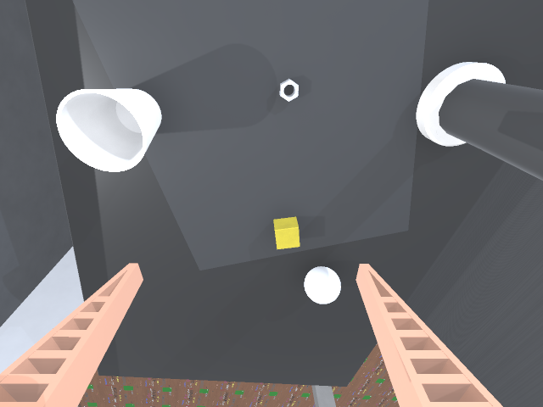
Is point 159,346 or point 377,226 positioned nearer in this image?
point 377,226

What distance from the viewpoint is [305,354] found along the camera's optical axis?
56.5 cm

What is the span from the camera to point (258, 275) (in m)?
0.438

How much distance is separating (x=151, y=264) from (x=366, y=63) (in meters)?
0.400

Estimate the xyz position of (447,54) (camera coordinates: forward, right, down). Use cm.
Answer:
(28.6, 19.0, -16.1)

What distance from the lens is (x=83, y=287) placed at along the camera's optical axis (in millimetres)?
427

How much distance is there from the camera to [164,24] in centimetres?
25.7

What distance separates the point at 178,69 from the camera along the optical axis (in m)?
0.278

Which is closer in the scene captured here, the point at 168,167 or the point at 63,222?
the point at 168,167

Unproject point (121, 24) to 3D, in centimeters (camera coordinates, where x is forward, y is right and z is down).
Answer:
(25.5, -14.4, -17.3)

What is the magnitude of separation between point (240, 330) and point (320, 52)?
47.7 cm

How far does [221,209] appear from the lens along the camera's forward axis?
0.368 metres

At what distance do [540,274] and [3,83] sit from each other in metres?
1.062

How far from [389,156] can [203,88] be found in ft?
0.792

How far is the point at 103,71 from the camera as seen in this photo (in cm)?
27.4

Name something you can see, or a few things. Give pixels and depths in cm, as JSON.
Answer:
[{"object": "ball", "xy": [322, 285], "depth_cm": 39.1}, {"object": "cup", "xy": [109, 126], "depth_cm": 27.8}, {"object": "block", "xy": [287, 232], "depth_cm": 36.2}, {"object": "nut", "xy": [293, 94], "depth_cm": 29.0}]

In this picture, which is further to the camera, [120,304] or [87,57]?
[87,57]

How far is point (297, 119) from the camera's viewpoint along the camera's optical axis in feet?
1.021
